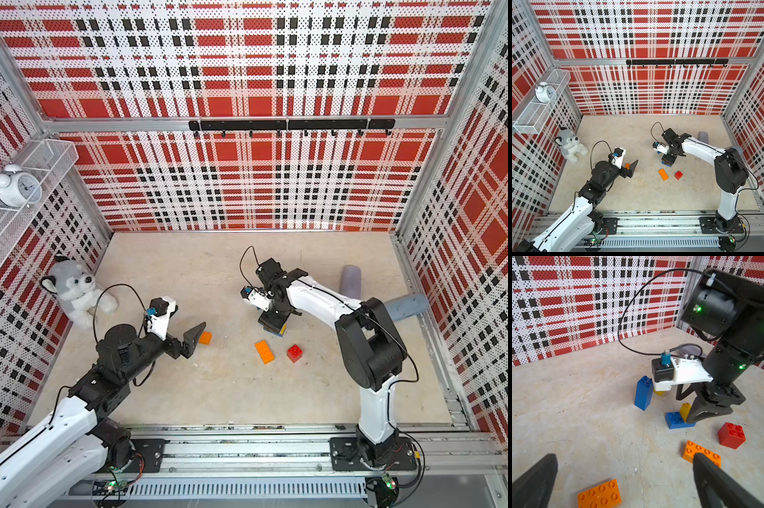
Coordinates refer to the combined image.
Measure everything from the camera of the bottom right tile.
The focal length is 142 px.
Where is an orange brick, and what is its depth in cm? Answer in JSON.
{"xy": [599, 494], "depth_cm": 22.1}
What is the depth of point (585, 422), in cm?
33.5
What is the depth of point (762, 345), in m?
0.186
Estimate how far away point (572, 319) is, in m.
0.547
